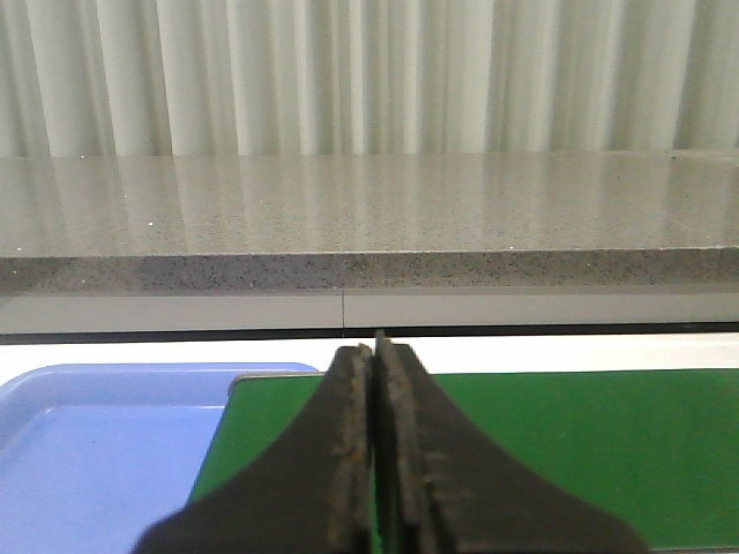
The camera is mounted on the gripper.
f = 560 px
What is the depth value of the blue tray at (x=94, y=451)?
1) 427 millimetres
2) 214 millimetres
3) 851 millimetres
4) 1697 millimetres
1
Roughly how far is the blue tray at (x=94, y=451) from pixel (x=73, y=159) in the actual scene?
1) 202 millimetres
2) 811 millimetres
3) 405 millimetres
2
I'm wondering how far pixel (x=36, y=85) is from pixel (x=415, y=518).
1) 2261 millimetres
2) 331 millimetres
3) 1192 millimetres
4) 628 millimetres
3
